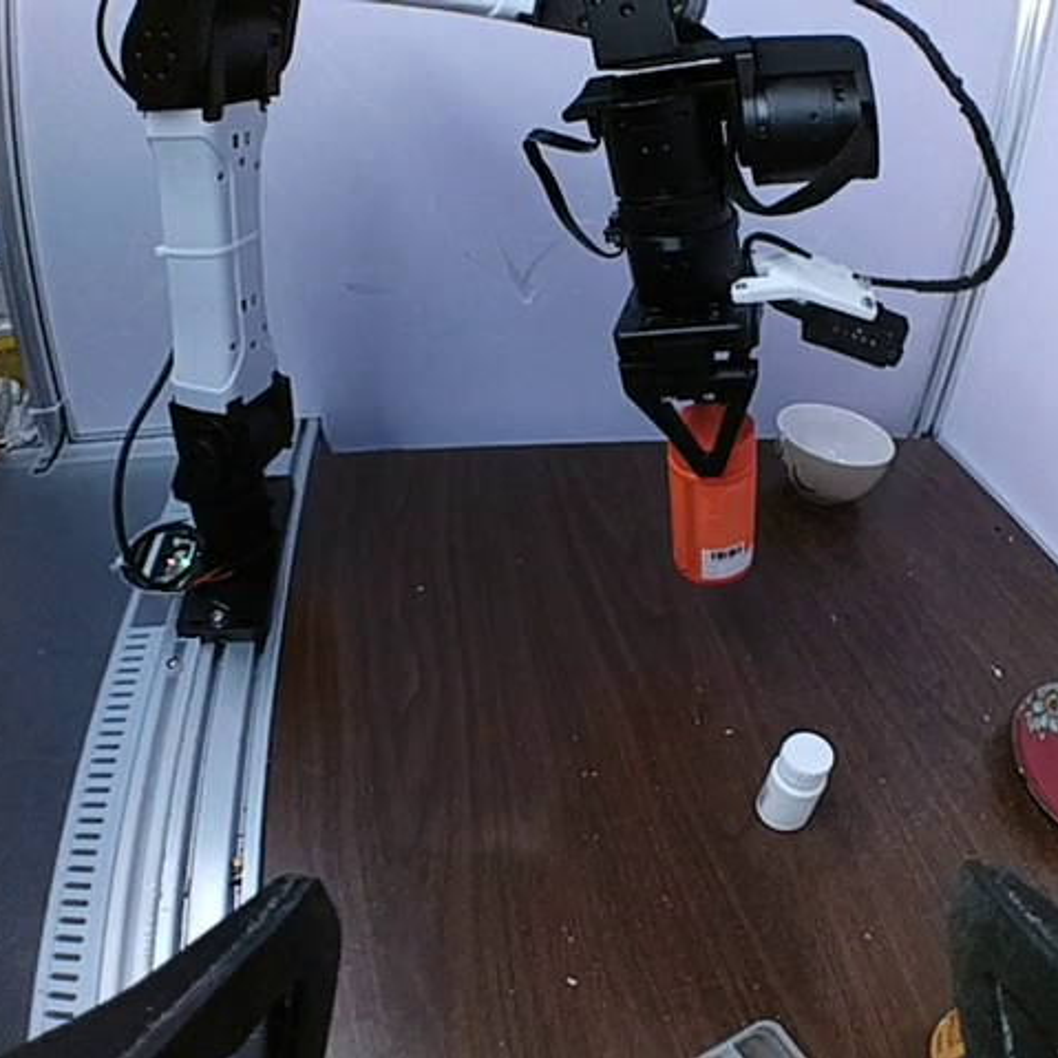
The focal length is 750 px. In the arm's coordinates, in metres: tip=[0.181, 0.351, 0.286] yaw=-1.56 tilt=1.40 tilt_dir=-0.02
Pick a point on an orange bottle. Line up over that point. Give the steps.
Orange bottle: at (712, 509)
Going straight down, the gripper lands: below the picture
Offset right in the picture: about 0.063 m
Offset up in the picture: about 0.322 m
Picture right, in the arm's axes = (cos(yaw), sin(yaw)) = (cos(-1.56), sin(-1.56)) = (0.011, -1.000)
Picture up, in the arm's axes = (-sin(yaw), cos(yaw)) = (1.000, 0.011)
Move = offset right * picture right + offset up * picture up = 0.063 * (0.011, -1.000) + 0.322 * (1.000, 0.011) = (0.323, -0.059) m
Goal = tip + move = (0.181, 0.351) + (0.323, -0.059) = (0.504, 0.292) m
Length of the move = sqrt(0.323^2 + (-0.059)^2) = 0.328 m
Already lined up (within 0.02 m)? 0.328 >= 0.02, so no
